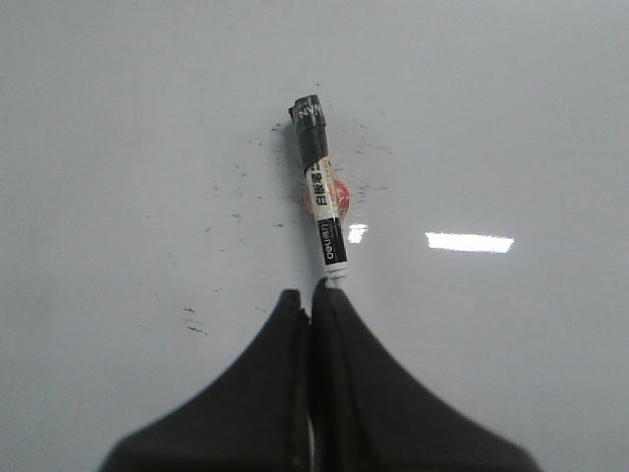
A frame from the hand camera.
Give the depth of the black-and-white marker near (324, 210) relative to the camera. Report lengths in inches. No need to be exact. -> 12 in
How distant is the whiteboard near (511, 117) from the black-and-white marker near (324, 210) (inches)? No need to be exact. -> 6 in
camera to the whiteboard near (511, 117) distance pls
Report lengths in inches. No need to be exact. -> 13 in
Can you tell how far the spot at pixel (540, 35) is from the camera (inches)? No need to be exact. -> 13 in
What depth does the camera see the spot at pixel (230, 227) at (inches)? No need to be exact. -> 13 in
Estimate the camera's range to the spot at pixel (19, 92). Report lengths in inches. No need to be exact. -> 13 in
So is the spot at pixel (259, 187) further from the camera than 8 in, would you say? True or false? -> true
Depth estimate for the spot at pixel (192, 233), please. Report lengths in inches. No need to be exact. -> 13 in
